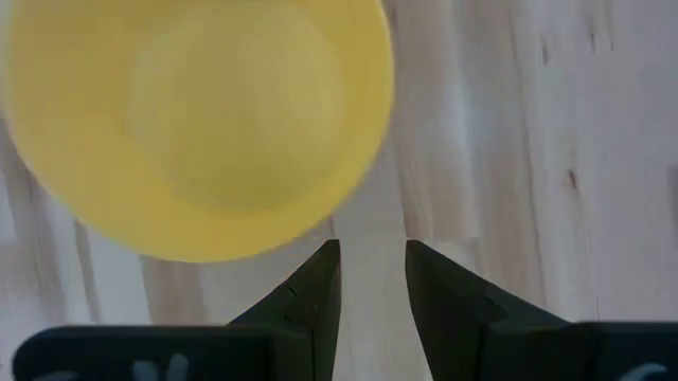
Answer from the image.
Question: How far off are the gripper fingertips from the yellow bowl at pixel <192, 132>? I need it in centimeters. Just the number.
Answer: 8

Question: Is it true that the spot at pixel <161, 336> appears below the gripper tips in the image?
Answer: yes

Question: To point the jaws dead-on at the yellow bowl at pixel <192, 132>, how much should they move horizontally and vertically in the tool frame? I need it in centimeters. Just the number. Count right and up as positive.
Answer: (-7, 3)

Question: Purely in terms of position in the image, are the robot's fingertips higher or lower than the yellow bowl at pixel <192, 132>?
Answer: lower

